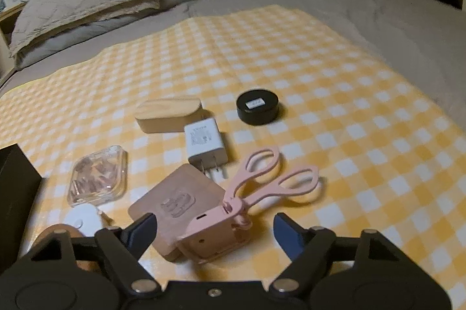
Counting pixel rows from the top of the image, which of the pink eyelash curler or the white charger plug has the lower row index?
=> the white charger plug
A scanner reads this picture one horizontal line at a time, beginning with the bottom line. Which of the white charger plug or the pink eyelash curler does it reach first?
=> the pink eyelash curler
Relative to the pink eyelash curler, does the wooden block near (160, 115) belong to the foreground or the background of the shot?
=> the background
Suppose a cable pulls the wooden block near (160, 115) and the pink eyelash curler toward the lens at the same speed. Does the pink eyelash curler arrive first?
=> yes
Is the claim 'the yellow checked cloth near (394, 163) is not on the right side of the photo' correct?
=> no
